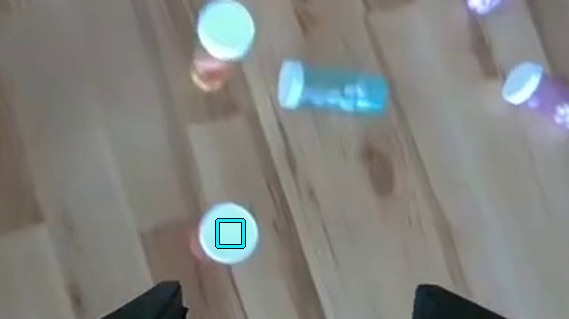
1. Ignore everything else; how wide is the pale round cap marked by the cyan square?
1.1 inches.
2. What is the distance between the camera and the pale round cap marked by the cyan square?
9.4 inches.
